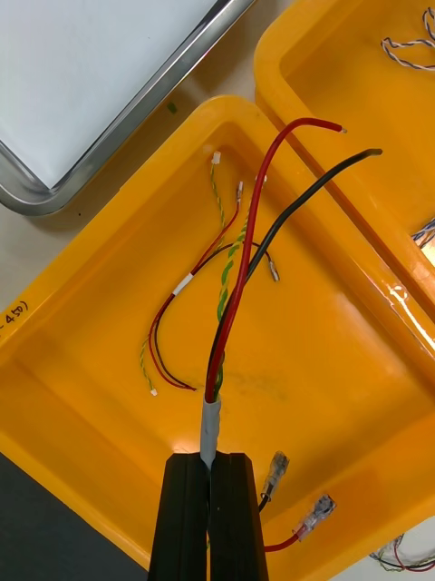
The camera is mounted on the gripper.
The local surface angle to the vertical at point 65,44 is 90 deg.
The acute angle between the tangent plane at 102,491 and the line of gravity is 3 deg.
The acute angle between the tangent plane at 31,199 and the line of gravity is 23 deg.
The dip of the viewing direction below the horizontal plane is 74 deg.
